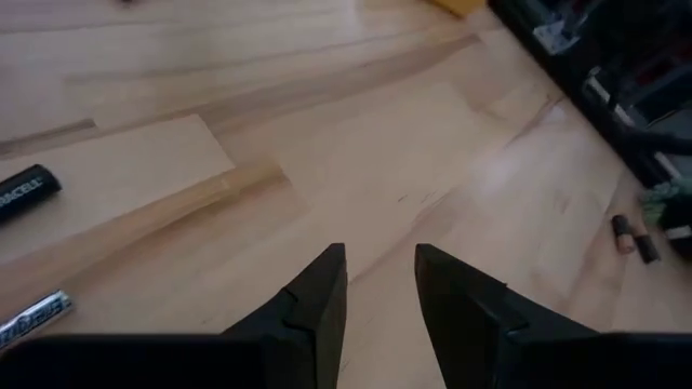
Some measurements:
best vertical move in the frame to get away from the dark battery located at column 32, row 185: down
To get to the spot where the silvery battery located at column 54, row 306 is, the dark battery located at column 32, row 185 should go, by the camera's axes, 1.8 centimetres to the right, 4.6 centimetres down and 1.1 centimetres back.
